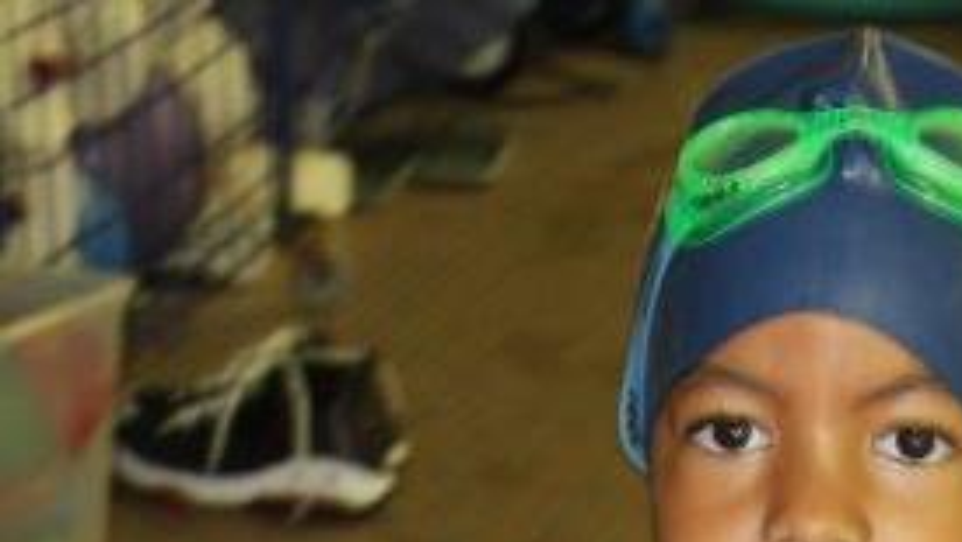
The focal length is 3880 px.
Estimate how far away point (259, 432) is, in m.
2.744
